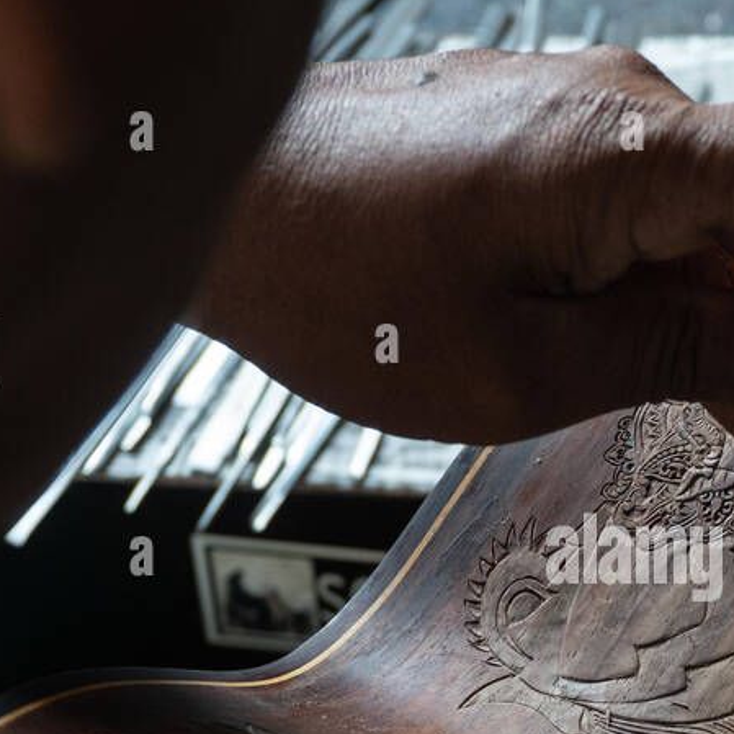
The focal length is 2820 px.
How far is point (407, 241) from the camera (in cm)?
65.9
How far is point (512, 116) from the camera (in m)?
0.650
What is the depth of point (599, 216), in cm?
64.1
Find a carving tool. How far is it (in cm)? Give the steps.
Location: (100, 438)
Edges: (10, 546), (187, 332)
Span in pixels = sqrt((187 - 10)^2 + (546 - 332)^2) = 278 px
Physical span ≈ 8.9 cm
Distance from the camera = focal length * physical span / span in pixels = 2820 * 8.9 / 278 = 90.3 cm
